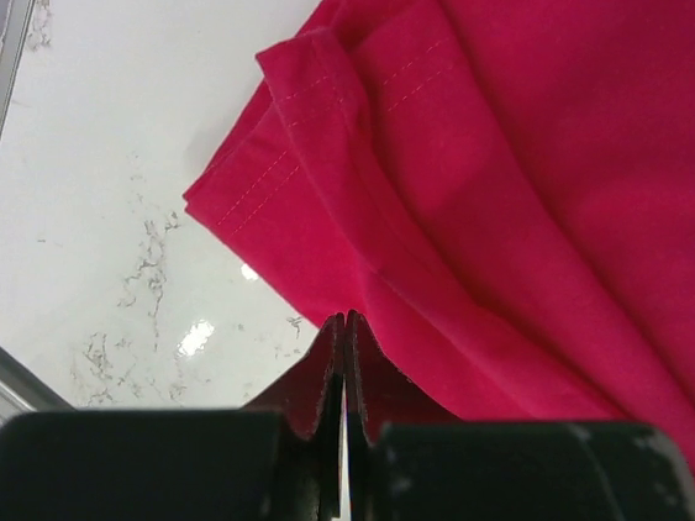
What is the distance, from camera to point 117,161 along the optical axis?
8.22 inches

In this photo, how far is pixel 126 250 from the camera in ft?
0.76

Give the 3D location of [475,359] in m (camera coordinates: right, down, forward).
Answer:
(0.044, 0.034, 0.164)

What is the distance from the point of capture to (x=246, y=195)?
17.8 centimetres

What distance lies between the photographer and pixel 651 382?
0.514 feet

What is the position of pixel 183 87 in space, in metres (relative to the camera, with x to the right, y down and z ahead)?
(-0.061, -0.065, 0.181)

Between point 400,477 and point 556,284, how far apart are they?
0.452ft

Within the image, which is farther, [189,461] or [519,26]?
[519,26]

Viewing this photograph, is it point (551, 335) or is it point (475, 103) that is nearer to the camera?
point (475, 103)

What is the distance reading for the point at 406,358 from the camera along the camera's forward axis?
0.17 m

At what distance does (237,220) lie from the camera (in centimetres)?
18.3

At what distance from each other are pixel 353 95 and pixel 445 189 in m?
0.04

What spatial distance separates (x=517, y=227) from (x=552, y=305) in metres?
0.03

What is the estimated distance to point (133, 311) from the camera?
0.25 m

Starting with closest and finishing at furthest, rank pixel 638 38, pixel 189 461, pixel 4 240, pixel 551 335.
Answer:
pixel 189 461, pixel 638 38, pixel 551 335, pixel 4 240

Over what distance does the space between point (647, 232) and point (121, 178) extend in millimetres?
204

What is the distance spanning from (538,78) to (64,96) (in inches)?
7.31

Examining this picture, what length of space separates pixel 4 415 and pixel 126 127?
291mm

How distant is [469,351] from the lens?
163mm

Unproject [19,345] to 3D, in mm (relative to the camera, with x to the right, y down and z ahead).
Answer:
(-212, 55, 309)

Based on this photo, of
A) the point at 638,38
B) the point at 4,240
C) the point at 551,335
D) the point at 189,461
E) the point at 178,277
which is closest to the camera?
the point at 189,461

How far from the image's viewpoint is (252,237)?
18.5 centimetres

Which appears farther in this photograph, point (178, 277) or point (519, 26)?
point (178, 277)
